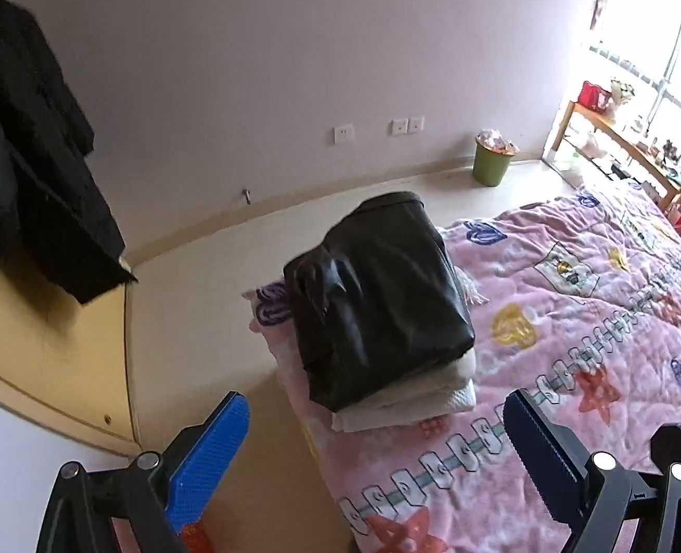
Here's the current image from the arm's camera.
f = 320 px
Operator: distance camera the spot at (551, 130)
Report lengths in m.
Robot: Approx. 1.97 metres
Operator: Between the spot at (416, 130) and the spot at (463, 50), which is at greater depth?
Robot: The spot at (416, 130)
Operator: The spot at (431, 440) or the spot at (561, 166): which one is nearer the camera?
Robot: The spot at (431, 440)
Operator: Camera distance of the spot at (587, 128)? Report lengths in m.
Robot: Approx. 1.80 metres
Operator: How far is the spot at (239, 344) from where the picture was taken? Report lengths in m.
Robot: Approx. 1.22 metres
